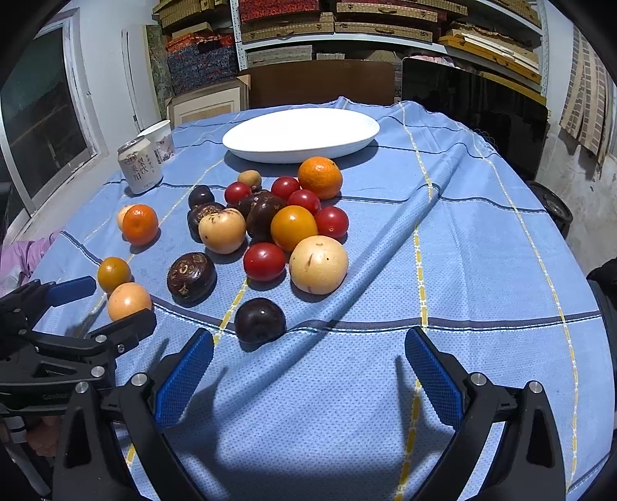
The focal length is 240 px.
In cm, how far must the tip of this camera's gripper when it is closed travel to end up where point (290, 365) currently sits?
2.9

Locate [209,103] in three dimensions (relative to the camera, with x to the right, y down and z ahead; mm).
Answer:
(-625, -990, 1134)

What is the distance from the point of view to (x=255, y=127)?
0.399 m

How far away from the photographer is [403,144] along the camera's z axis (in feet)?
1.163

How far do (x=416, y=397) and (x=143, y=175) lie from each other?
17.23 inches

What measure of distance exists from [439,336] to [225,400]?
143 millimetres

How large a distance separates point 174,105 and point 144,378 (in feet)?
5.824

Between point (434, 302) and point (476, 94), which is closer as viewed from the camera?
point (434, 302)

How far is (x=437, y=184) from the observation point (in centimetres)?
22.6

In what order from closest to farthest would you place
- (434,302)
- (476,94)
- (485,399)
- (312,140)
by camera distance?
(485,399) → (434,302) → (312,140) → (476,94)

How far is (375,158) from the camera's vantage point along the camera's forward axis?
315 millimetres

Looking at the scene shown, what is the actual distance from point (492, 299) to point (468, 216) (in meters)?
0.107

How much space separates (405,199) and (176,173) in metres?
0.359

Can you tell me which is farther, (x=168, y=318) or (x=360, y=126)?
(x=360, y=126)

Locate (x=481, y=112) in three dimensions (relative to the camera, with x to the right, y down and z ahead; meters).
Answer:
(1.777, -1.561, 1.608)

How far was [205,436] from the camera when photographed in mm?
103

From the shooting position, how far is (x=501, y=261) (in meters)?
0.172

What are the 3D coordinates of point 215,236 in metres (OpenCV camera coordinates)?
(-0.076, -0.021, 0.179)

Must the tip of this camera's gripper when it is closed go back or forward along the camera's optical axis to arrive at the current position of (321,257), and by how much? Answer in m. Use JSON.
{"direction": "forward", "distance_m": 0.025}

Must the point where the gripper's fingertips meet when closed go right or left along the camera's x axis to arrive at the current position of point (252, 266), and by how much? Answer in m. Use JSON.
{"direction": "left", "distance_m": 0.042}

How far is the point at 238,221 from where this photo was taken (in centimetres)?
18.7

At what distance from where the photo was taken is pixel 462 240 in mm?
193

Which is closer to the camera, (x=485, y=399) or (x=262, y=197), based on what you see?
(x=485, y=399)

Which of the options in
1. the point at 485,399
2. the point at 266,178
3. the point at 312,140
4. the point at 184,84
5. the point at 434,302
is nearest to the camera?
the point at 485,399

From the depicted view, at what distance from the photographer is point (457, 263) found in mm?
176

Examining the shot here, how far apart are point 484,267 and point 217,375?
22.8 centimetres

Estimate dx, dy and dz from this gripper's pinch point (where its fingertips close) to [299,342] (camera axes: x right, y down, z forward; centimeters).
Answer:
(-0.7, 1.0, 0.5)
